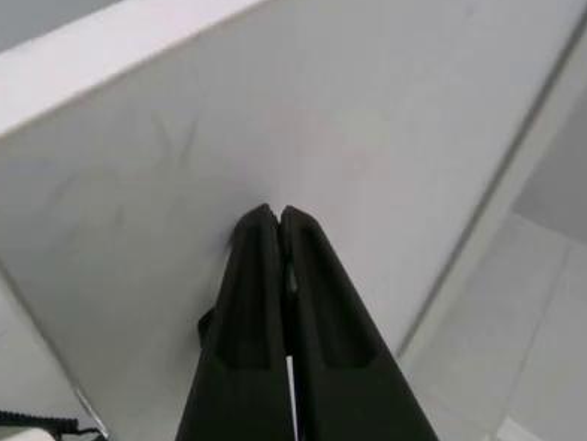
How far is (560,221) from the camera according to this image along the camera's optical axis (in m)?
1.12

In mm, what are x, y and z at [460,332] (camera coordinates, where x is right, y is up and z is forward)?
(299, -205, 918)

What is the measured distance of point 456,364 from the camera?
2.868 feet

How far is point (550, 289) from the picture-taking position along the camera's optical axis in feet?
3.24

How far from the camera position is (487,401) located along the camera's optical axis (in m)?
0.83

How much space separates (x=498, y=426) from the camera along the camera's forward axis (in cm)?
80.6

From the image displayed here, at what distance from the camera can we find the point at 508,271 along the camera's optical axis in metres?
1.01

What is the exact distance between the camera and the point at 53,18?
2.428 ft

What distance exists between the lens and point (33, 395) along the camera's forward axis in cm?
76.3

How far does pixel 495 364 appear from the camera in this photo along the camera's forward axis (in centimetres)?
87.8
